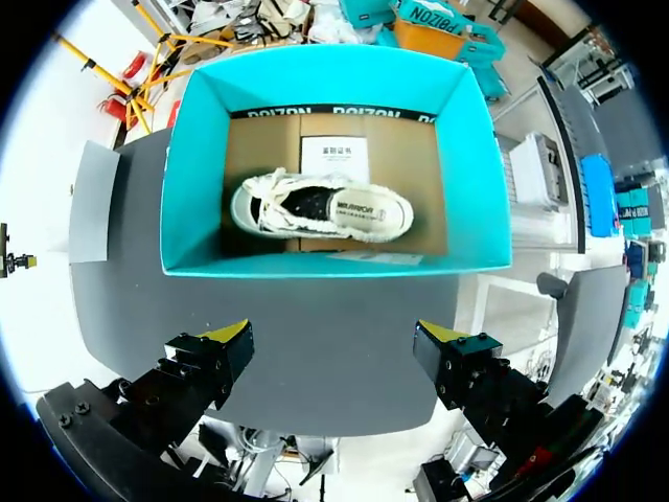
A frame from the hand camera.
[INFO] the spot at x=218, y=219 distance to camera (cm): 32.8
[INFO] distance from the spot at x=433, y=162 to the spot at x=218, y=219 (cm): 37.9
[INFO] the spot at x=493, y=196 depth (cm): 21.7
